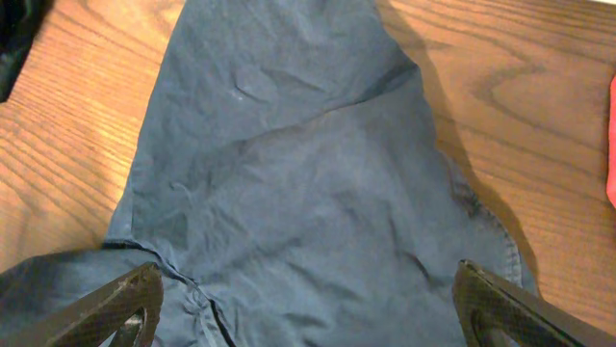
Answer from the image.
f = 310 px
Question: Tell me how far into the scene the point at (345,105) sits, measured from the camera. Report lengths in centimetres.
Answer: 27.7 cm

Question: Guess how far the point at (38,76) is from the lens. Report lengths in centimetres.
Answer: 34.9 cm

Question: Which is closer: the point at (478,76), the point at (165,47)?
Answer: The point at (478,76)

